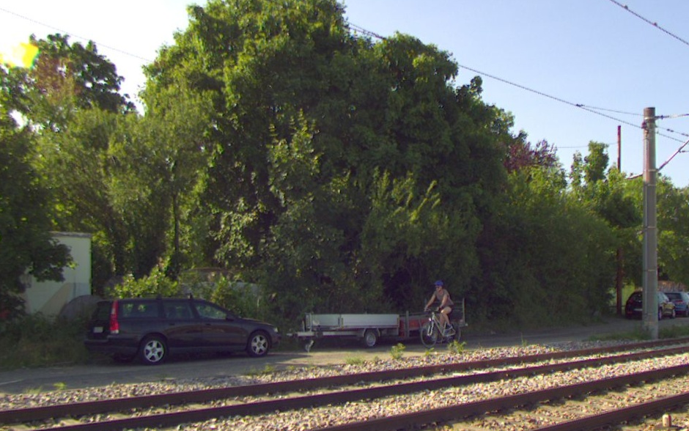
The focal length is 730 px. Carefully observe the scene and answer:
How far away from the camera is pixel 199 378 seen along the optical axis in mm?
13220

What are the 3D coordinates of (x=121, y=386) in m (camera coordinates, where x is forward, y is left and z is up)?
(12.17, 3.82, -2.81)

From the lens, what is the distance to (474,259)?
26.1 meters

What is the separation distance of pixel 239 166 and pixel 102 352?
11.2 m

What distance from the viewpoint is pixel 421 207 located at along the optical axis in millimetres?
22511

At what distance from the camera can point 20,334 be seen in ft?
56.5

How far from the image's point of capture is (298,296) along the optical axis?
22.3 meters

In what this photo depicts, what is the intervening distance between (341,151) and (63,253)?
10181 millimetres

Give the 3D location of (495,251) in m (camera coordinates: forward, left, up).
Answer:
(28.72, -5.93, -1.35)

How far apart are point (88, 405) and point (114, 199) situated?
521 inches

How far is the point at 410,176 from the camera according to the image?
81.2ft

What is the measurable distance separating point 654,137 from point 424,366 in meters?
13.8

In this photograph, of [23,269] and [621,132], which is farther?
[621,132]

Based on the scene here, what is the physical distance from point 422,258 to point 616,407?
15223mm

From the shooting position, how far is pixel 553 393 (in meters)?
10.5

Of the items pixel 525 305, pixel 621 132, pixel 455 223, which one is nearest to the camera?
pixel 455 223

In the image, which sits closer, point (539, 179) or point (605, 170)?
point (539, 179)

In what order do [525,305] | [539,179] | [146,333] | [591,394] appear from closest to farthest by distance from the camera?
1. [591,394]
2. [146,333]
3. [525,305]
4. [539,179]

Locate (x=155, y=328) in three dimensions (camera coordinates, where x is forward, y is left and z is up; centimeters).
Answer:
(1560, 411, -237)

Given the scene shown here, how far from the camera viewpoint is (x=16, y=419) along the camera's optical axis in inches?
341

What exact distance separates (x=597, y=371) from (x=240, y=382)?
654 centimetres

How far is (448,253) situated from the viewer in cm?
2525

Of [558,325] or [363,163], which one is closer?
[363,163]
